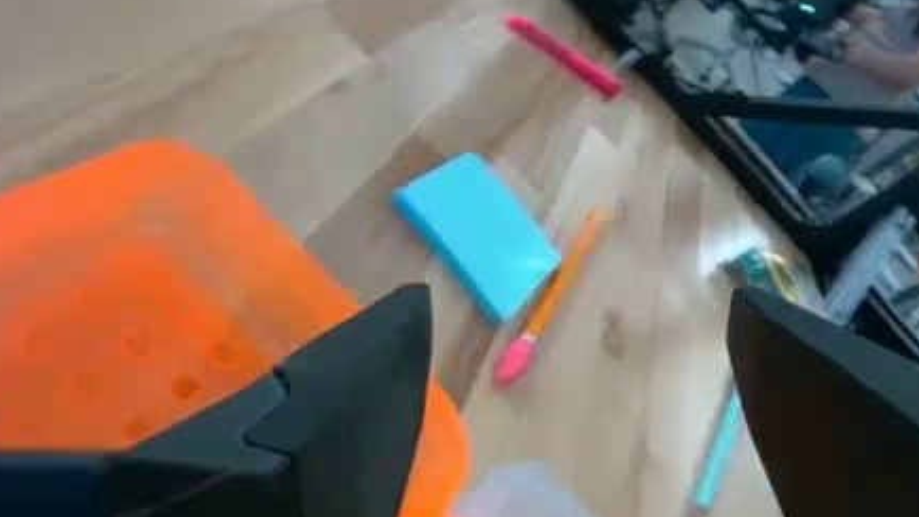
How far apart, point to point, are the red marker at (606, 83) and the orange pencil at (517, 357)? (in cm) approximately 36.8 centimetres
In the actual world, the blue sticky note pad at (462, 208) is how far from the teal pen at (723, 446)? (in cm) approximately 20.7 centimetres
